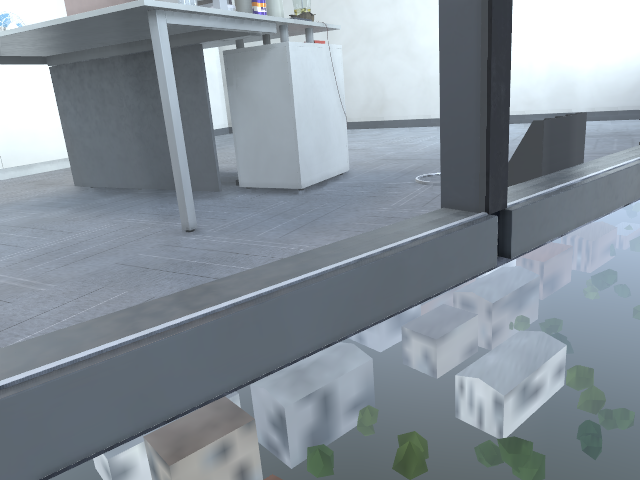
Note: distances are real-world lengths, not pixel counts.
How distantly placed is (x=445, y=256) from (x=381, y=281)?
0.655 ft

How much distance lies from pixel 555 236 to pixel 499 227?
0.240 metres

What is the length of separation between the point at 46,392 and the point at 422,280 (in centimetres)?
72.2

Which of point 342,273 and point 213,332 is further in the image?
point 342,273

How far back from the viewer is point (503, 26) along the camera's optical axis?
1.140 meters

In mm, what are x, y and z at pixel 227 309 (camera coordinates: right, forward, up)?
(-148, 814, -111)

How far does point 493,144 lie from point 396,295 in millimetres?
448

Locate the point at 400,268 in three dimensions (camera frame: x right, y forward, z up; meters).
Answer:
(0.163, 1.031, -0.058)

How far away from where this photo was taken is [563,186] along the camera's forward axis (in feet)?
4.785

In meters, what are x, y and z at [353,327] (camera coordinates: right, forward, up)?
(0.064, 0.975, -0.167)

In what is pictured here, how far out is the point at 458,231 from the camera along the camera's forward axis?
1134 millimetres

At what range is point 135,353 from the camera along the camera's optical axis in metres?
0.707

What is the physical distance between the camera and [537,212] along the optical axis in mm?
1341

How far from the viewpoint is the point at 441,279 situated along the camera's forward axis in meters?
1.125

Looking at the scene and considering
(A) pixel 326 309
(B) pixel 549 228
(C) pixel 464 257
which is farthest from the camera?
(B) pixel 549 228

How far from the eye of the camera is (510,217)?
1.269m

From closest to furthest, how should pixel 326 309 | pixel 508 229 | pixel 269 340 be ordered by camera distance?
pixel 269 340, pixel 326 309, pixel 508 229

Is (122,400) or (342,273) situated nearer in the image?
(122,400)

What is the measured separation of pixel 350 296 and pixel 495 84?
1.993 feet

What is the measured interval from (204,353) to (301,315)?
0.186 metres

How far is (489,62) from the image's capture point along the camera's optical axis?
1138 mm

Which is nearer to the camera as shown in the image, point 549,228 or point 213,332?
point 213,332

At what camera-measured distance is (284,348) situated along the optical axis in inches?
34.46
